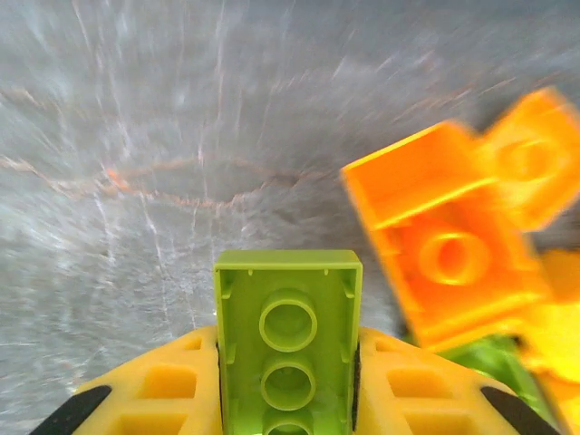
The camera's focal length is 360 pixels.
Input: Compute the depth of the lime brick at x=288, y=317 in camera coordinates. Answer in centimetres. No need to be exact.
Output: 8
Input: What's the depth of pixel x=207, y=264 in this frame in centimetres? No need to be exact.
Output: 14
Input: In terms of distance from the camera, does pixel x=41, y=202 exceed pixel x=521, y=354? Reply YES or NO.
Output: YES
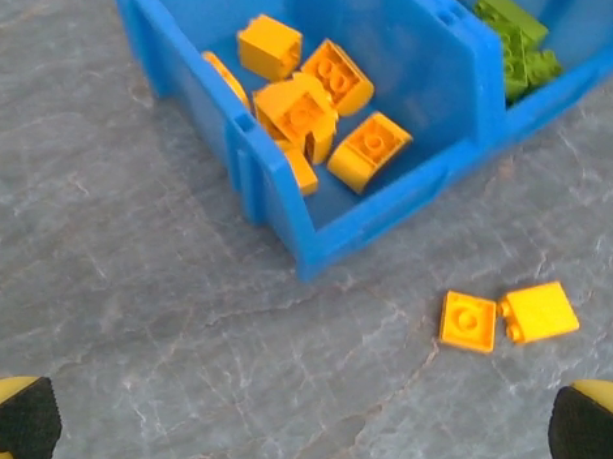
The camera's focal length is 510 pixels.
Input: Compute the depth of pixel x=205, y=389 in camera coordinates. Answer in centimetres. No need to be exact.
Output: 31
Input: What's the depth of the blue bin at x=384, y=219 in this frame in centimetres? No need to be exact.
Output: 32
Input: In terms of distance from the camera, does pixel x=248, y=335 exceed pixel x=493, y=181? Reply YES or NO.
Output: NO
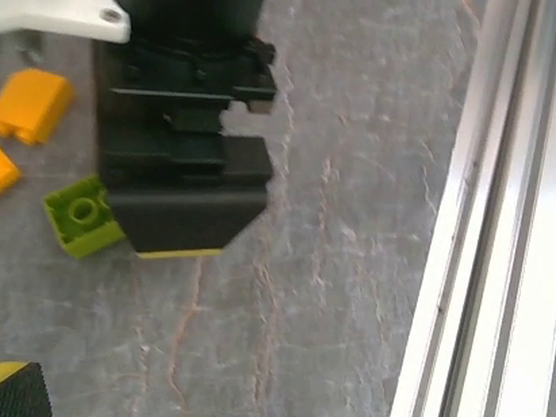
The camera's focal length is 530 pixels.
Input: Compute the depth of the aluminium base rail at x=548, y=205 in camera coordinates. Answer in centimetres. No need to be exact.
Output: 30
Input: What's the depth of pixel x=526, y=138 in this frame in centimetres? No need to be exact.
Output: 32
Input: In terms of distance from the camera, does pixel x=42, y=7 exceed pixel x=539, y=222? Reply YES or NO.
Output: NO
